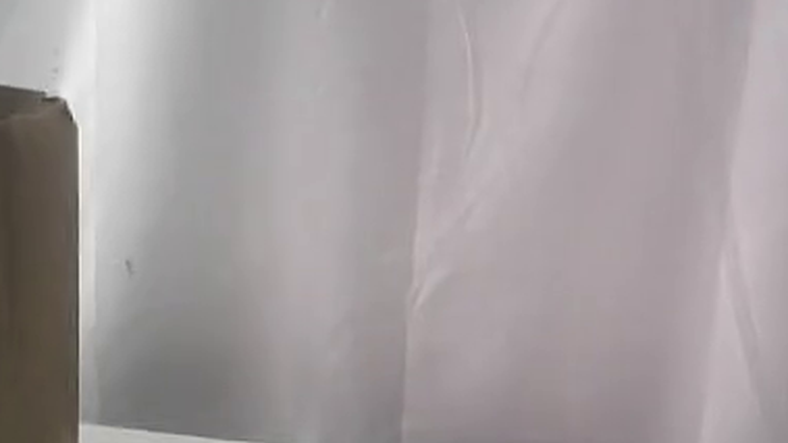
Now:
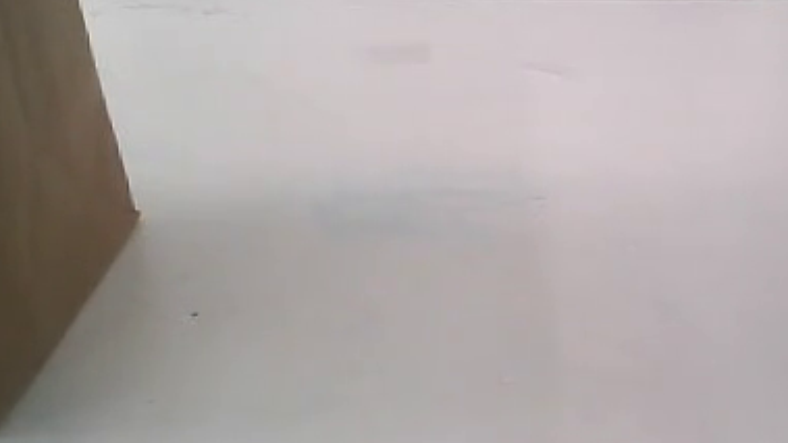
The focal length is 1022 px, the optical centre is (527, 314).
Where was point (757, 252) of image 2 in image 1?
out of view
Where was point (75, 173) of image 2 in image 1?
out of view
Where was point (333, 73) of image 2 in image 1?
out of view
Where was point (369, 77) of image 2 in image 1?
out of view
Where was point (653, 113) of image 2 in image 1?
out of view
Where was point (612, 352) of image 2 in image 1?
out of view
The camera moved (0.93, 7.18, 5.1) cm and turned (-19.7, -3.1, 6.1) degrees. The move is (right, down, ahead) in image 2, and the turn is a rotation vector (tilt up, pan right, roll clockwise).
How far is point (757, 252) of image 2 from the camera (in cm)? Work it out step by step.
In image 1: out of view, so can't triangulate
Depth ≈ 45.8 cm
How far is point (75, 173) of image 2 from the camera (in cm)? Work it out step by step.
In image 1: out of view, so can't triangulate
Depth ≈ 41.4 cm
